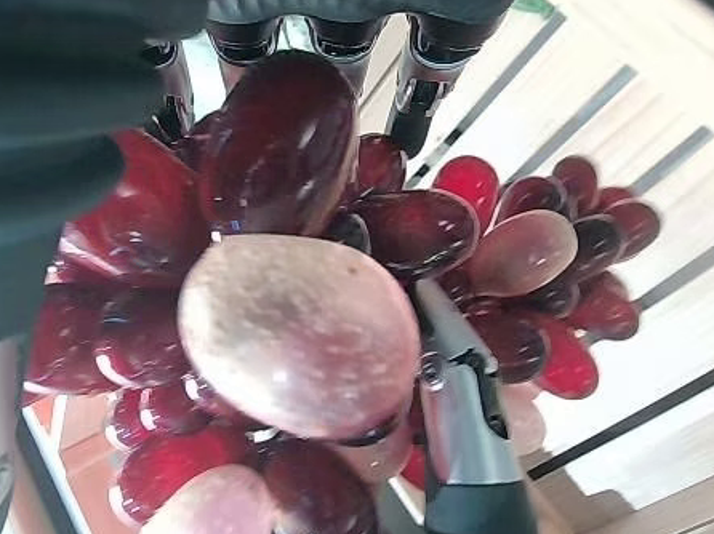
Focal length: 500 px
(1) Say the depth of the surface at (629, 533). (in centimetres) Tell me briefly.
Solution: The surface at (629, 533) has a depth from the camera of 42.4 centimetres.
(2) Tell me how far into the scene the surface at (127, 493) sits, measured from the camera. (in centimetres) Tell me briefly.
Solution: Relative to the camera, the surface at (127, 493) sits at a depth of 11.7 centimetres.
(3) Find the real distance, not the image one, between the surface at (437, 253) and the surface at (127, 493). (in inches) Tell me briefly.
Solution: Taking depth into account, the surface at (437, 253) and the surface at (127, 493) are 3.8 inches apart.
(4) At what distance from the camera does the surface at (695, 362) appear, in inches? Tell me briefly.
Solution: From where the picture was taken, the surface at (695, 362) is about 16.6 inches away.
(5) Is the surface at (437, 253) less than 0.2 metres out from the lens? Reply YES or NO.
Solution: YES.
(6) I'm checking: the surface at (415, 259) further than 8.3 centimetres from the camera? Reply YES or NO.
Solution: YES.
